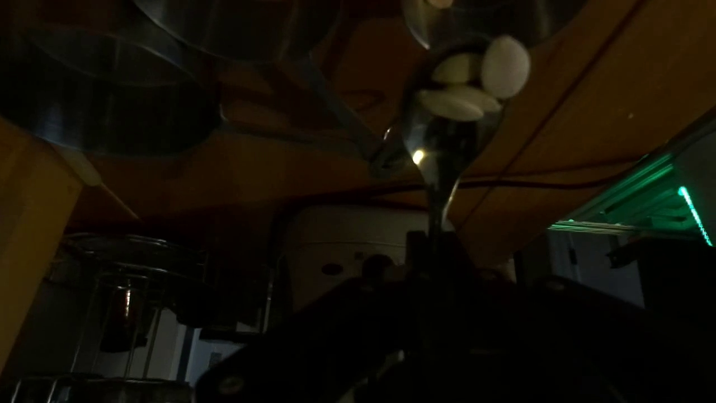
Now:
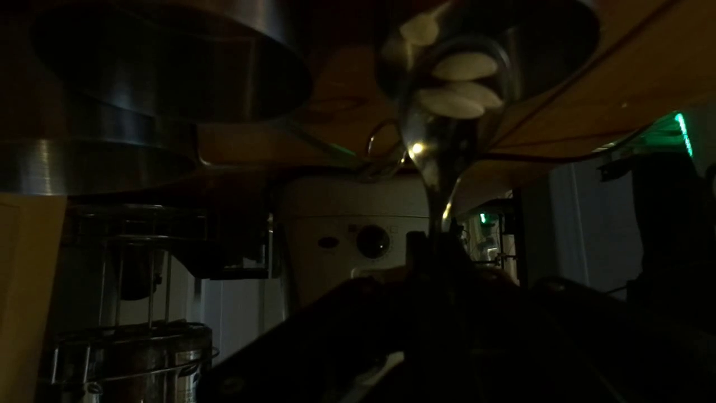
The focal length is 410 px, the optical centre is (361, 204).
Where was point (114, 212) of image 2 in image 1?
[115, 246]
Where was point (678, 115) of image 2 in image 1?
[681, 188]
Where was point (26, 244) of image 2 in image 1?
[22, 237]
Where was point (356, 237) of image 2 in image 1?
[361, 265]
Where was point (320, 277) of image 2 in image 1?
hidden
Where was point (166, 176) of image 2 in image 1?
[184, 141]
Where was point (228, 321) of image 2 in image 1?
out of view
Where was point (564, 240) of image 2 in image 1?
hidden
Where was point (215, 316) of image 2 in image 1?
out of view
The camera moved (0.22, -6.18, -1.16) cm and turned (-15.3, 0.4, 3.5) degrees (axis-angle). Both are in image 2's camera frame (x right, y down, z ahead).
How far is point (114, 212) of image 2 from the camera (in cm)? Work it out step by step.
Same point in image 1: (115, 246)
Lens distortion: small
Corrected for the turn = (115, 246) rotated by (15.3, -0.4, -3.5) degrees = (110, 151)
Shift in y = 151 − 212 = -61 px
Pixels from centre = 151 − 204 = -53 px
Depth = (focal length × move down − pixels from centre × move ahead) ÷ shift = (410 × (-6.18) − (-53) × (-1.16)) ÷ (-61) = (-2533.8 − 61.48) ÷ (-61) = -2595.28 ÷ (-61) = 42.5 cm
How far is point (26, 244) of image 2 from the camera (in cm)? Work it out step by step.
Same point in image 1: (22, 237)
Lens distortion: small
Corrected for the turn = (22, 237) rotated by (15.3, -0.4, -3.5) degrees = (14, 148)
Shift in y = 148 − 244 = -96 px
Pixels from centre = 148 − 204 = -56 px
Depth = (focal length × move down − pixels from centre × move ahead) ÷ shift = (410 × (-6.18) − (-56) × (-1.16)) ÷ (-96) = (-2533.8 − 64.96) ÷ (-96) = -2598.76 ÷ (-96) = 27.1 cm
